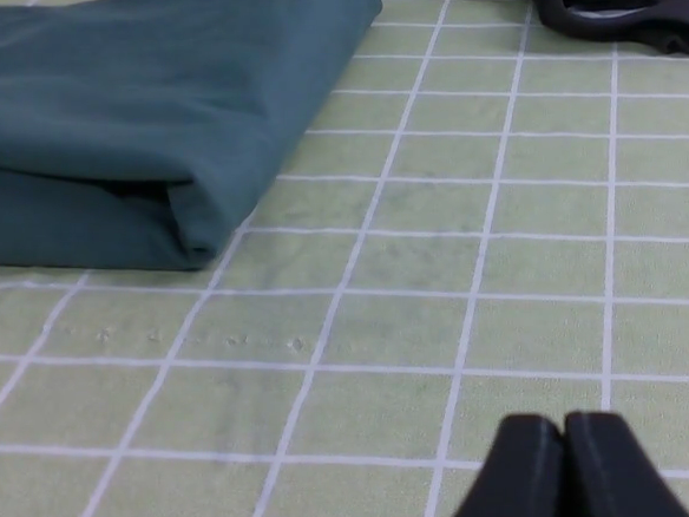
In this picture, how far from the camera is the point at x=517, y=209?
40.9cm.
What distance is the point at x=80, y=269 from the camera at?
41.2cm.
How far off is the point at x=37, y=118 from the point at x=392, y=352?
17.0cm.
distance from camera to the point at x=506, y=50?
52.9cm.
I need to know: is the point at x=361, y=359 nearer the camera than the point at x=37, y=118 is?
Yes.
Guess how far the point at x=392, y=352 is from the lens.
35.0cm.
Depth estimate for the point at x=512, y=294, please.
36.6cm.
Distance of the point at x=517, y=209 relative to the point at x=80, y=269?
16.1cm.
